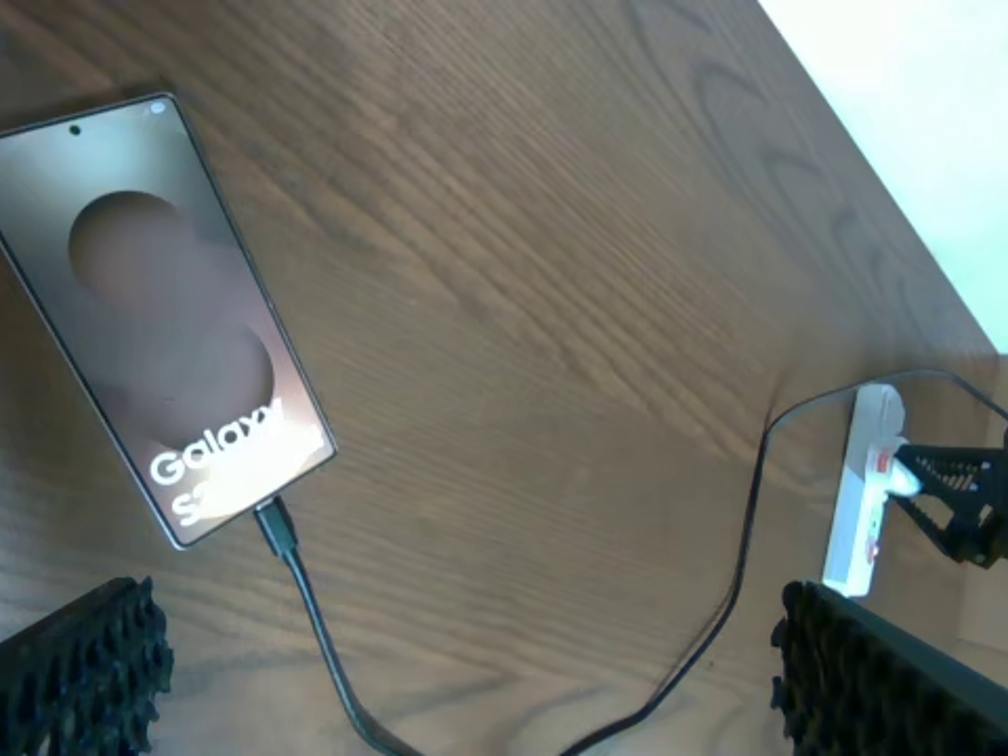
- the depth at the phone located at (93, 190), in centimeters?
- Around 24.2 centimeters.
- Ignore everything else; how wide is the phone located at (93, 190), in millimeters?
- About 76 millimeters.
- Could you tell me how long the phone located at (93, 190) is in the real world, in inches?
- That's around 6.3 inches.
